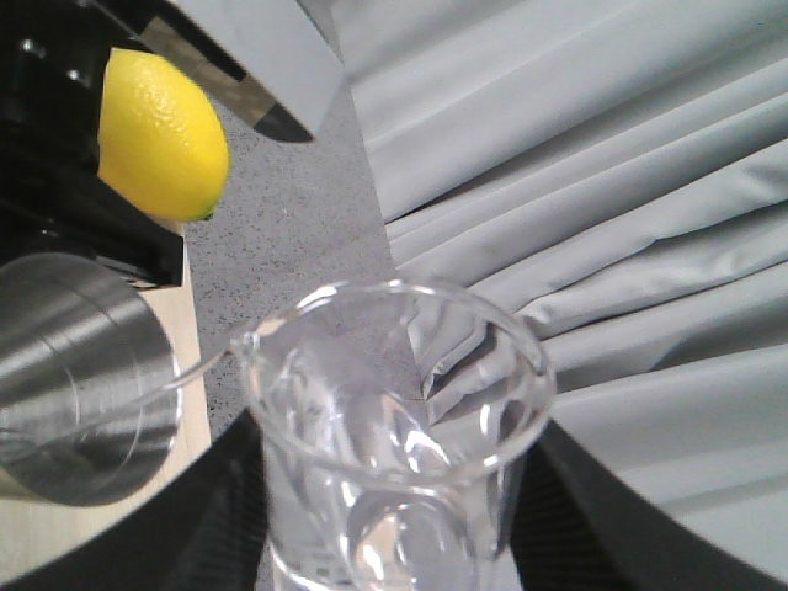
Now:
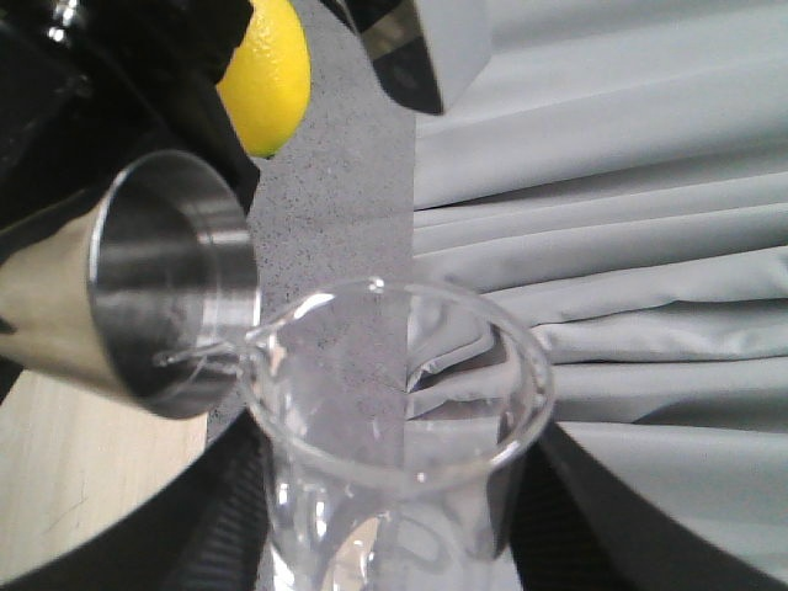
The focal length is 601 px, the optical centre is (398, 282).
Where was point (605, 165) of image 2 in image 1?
[554, 128]
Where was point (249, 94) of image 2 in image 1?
[164, 166]
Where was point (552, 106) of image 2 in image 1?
[488, 86]
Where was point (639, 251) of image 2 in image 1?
[609, 202]
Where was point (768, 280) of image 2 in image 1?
[740, 194]
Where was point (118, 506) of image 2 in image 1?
out of view
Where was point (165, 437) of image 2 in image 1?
hidden
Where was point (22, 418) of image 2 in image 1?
[21, 538]
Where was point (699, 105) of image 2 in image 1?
[628, 45]
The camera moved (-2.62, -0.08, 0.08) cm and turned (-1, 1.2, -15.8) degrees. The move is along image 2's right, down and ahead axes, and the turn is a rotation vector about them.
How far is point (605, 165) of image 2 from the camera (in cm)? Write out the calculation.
Same point in image 1: (554, 128)
Lens distortion: small
With the camera's turn undone = (554, 128) rotated by (1, -1.2, 15.8) degrees = (579, 164)
Disparity in x = 579 − 605 = -26 px
Pixels from centre = 579 − 398 = 181 px
Depth = (focal length × move right − pixels from centre × move ahead) / disparity = (601 × (-2.62) − 181 × 0.08) / (-26) = (-1574.62 − 14.48) / (-26) = -1589.1 / (-26) = 61.1 cm
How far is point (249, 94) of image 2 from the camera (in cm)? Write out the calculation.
Same point in image 1: (164, 166)
Lens distortion: small
With the camera's turn undone = (164, 166) rotated by (1, -1.2, 15.8) degrees = (191, 92)
Disparity in x = 191 − 249 = -58 px
Pixels from centre = 191 − 398 = -207 px
Depth = (focal length × move right − pixels from centre × move ahead) / disparity = (601 × (-2.62) − (-207) × 0.08) / (-58) = (-1574.62 − (-16.56)) / (-58) = -1558.06 / (-58) = 26.9 cm
